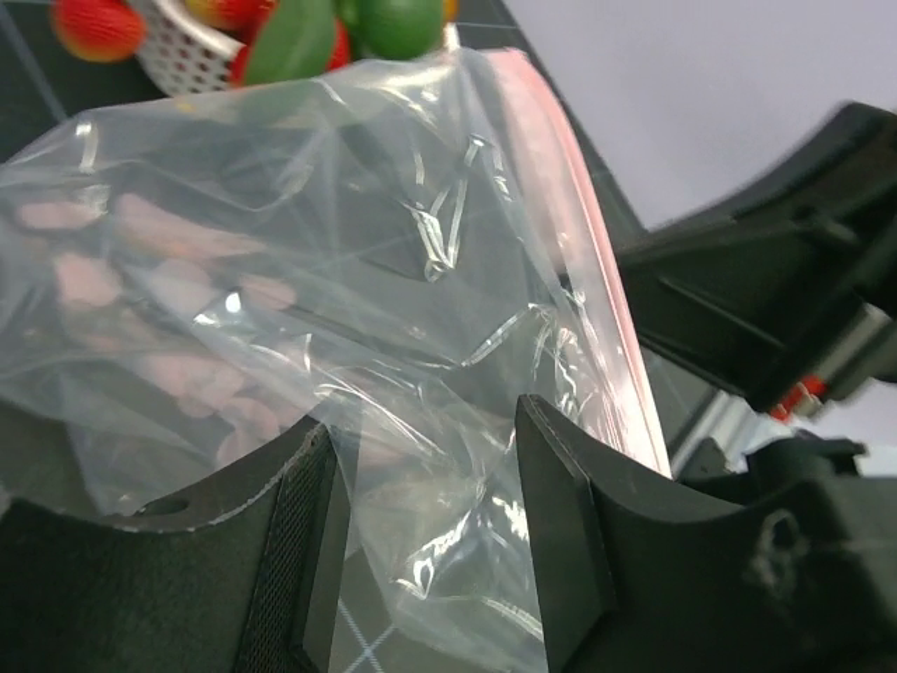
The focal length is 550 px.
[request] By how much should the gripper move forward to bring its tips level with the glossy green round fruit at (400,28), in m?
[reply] 0.28 meters
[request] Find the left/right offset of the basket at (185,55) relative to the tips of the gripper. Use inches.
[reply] 6 inches left
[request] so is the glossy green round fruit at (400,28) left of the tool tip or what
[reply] yes
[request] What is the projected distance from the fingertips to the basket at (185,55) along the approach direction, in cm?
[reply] 24 centimeters
